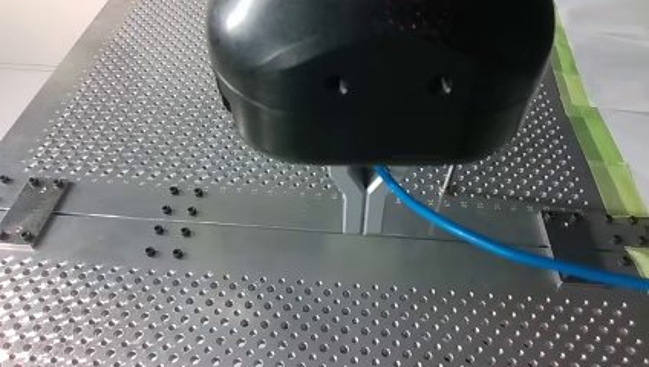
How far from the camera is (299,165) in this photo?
2.001 ft

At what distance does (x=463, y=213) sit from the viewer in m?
0.56

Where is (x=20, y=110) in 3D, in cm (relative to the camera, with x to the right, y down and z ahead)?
(-45.5, -12.9, 68.7)

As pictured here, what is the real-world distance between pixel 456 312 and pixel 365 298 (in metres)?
0.10

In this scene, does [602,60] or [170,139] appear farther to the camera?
[602,60]

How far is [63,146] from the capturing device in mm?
623

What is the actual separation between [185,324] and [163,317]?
0.088 feet

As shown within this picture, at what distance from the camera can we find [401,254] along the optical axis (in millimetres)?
522

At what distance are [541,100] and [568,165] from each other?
140mm

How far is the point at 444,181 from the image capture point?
1.959 ft

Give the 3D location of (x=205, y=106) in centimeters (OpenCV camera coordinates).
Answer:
(-18.2, -13.5, 68.5)

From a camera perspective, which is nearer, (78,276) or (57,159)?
(78,276)

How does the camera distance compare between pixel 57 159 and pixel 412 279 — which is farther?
pixel 57 159

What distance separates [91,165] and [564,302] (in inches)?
22.94

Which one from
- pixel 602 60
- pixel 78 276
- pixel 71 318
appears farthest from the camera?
pixel 602 60

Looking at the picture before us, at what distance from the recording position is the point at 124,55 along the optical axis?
763 millimetres

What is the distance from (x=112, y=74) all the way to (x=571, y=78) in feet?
2.39

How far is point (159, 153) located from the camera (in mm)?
618

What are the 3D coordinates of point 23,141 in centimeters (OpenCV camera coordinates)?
(-41.1, -7.6, 62.6)

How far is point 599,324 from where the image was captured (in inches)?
18.62

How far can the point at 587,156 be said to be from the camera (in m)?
0.63

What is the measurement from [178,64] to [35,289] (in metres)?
0.41

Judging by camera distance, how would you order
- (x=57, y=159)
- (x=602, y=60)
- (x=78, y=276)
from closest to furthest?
(x=78, y=276), (x=57, y=159), (x=602, y=60)
